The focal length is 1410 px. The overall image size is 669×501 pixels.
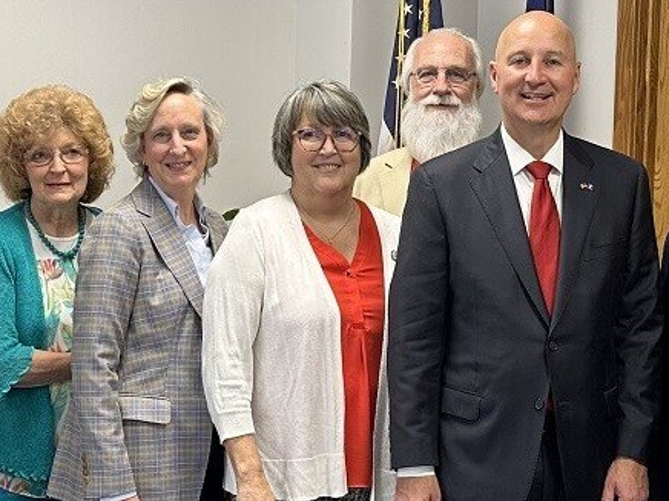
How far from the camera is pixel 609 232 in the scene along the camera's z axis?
9.33 feet

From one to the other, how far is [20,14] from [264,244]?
1.59 metres

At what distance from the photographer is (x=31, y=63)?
13.6 ft

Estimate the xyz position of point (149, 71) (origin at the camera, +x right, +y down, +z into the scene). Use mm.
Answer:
(-573, -558, 4387)

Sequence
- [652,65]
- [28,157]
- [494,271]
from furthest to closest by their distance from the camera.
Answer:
1. [652,65]
2. [28,157]
3. [494,271]

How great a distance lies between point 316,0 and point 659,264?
6.54 ft

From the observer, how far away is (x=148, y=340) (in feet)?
9.87

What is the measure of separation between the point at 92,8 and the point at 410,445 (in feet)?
6.66

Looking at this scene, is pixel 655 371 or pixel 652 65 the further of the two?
pixel 652 65

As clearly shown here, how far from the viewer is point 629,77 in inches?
172

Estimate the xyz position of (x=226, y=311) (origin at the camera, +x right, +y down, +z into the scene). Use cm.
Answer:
(-22, 12, 286)

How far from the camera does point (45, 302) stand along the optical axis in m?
3.24

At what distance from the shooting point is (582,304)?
2788 millimetres

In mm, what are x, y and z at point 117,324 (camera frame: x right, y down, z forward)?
(-452, 153, 2968)

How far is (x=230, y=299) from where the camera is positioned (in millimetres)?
2860

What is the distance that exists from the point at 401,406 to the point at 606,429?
0.42 m

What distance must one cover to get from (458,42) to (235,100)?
1.22 meters

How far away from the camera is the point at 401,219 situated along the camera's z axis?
119 inches

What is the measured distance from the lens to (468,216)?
2.84 metres

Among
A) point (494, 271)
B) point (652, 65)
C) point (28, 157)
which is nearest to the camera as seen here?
point (494, 271)

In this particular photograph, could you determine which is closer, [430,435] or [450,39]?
[430,435]

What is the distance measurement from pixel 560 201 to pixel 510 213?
0.12 meters

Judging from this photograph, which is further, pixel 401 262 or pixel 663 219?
pixel 663 219
